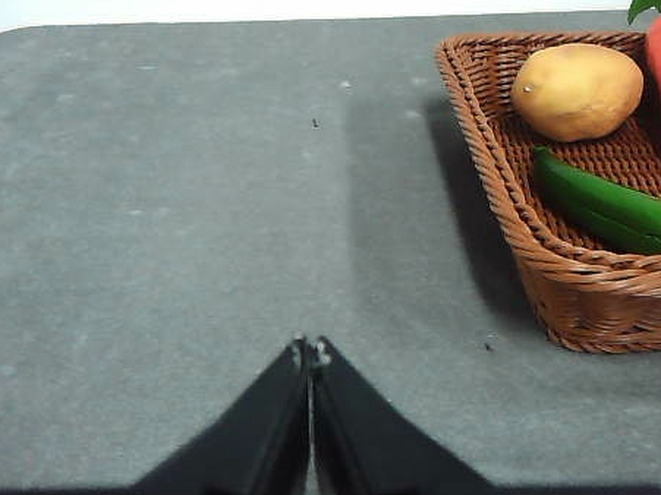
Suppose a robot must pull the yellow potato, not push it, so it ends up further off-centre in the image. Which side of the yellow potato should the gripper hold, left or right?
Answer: right
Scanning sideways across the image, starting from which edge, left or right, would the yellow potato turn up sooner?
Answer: right
